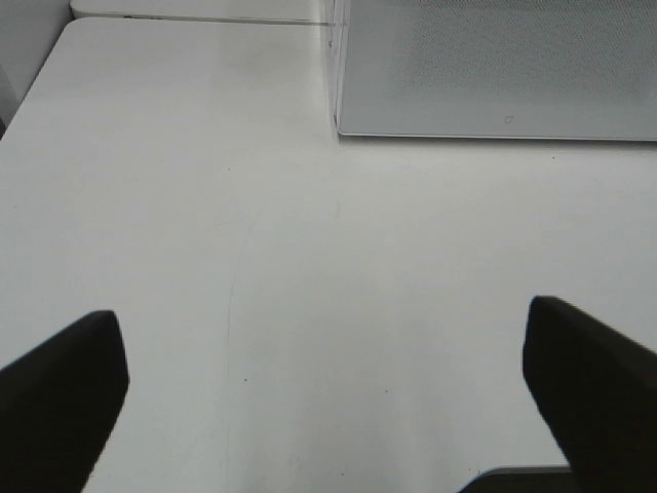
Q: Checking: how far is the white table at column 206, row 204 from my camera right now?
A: Its depth is about 0.477 meters.
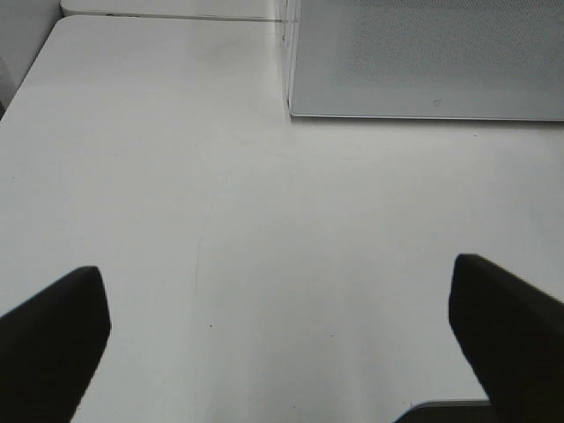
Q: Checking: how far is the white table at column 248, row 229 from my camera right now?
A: Its depth is about 0.431 meters.
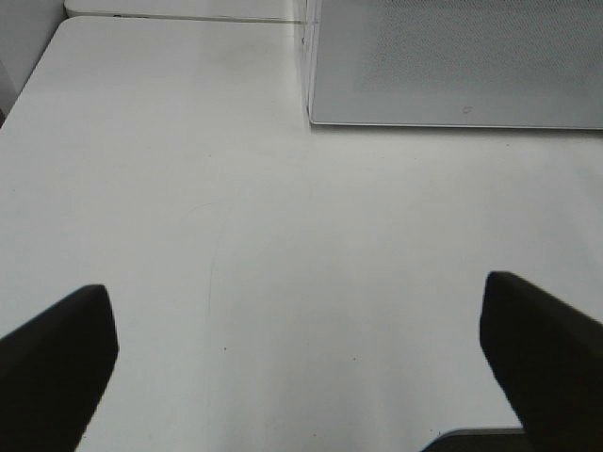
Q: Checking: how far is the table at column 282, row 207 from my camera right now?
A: Its depth is about 0.465 meters.
